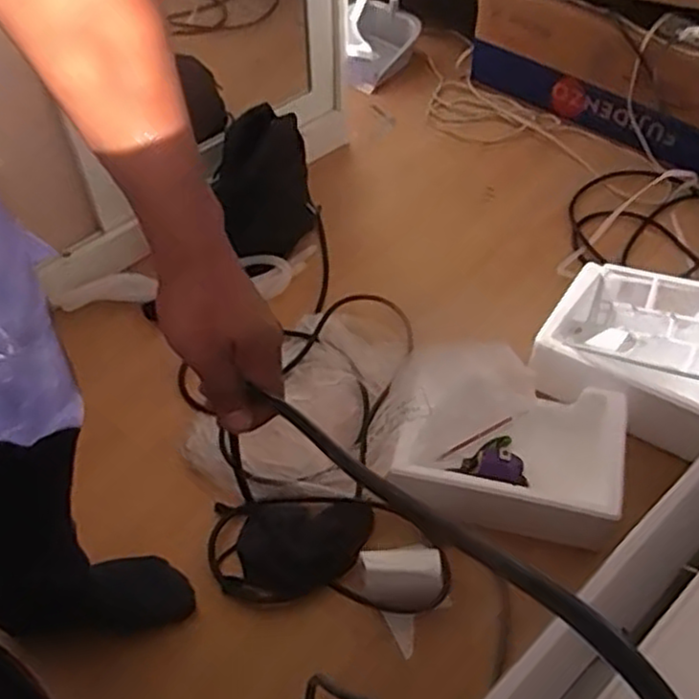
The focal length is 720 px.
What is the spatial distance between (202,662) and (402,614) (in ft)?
0.887

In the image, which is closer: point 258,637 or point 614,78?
point 258,637

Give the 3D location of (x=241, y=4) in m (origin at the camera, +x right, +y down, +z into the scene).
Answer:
(-0.297, -0.973, 2.166)

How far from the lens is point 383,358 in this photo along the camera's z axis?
1.259m

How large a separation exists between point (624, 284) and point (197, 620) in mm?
895

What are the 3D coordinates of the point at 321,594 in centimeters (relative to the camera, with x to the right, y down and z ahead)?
(-3.9, 34.6, 98.8)

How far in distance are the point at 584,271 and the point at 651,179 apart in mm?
481

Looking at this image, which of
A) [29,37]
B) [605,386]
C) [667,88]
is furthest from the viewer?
[667,88]

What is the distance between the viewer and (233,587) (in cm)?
99.9

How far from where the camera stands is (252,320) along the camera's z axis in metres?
0.493

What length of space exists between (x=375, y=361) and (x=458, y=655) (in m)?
0.513

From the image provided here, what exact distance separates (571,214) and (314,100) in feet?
2.049

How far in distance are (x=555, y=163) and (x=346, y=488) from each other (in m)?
1.029

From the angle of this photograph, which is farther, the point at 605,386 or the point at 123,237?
the point at 123,237

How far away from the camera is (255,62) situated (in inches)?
83.00

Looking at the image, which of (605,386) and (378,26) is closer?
(605,386)

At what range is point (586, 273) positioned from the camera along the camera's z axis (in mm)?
1268

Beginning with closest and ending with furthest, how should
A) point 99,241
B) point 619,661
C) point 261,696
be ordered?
point 619,661 < point 261,696 < point 99,241

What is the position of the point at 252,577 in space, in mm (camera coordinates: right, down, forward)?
(-137, 328, 1013)

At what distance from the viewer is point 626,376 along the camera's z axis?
1.100 meters

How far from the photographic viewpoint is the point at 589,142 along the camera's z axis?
1685 mm

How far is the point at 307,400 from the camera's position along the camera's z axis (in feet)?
3.875

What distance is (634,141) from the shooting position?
1.657 m
